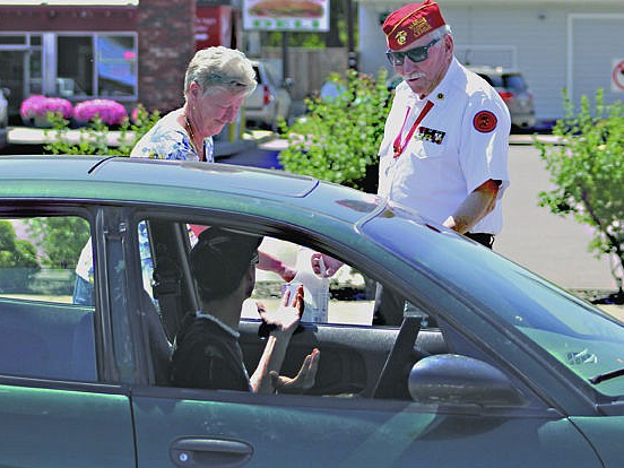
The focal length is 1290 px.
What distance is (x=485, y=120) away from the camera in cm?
525

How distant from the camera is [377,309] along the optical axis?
4.76 metres

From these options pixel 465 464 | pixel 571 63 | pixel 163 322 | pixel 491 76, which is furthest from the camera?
pixel 571 63

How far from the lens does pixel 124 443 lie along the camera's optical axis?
3014 mm

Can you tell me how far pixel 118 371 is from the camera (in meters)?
3.16

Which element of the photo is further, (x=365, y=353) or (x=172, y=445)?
(x=365, y=353)

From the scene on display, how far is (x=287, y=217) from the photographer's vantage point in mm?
3273

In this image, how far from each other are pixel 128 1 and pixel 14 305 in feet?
112

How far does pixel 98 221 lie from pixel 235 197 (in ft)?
1.16

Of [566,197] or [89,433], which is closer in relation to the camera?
[89,433]

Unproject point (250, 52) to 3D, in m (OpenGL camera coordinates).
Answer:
(-2.17, 6.40, -45.68)

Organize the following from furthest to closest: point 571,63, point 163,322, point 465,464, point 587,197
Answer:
point 571,63, point 587,197, point 163,322, point 465,464

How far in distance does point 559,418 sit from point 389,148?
2.72 meters

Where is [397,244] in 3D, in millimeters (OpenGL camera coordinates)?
(220, -28, -3330)

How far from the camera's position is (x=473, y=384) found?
304 centimetres

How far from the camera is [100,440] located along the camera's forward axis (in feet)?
9.93

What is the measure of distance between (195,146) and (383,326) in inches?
44.4

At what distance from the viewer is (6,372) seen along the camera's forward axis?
3.23 m

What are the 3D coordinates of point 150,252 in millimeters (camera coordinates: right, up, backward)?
(-457, -53, -3673)

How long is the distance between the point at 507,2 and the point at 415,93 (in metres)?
38.5

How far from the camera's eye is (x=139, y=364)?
3.18 m

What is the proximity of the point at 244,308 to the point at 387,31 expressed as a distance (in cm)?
168

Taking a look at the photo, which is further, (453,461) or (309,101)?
(309,101)
